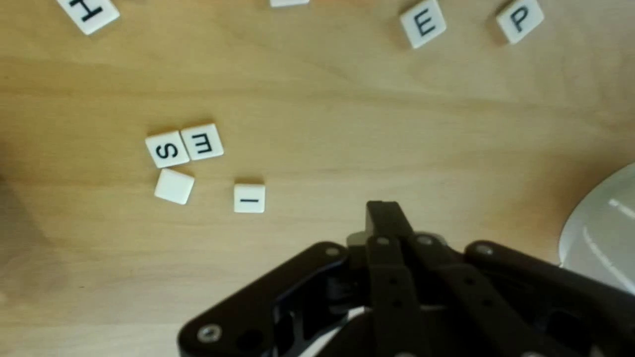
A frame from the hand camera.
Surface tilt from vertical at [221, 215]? 90 deg.
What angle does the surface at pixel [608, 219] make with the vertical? 28 deg.
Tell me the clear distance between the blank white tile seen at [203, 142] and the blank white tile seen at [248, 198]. 23 millimetres.
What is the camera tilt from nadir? 31 deg.
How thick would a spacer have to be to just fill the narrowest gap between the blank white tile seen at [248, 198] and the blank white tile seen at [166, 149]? 31 millimetres.
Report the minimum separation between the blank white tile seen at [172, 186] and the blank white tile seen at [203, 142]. 12 millimetres.
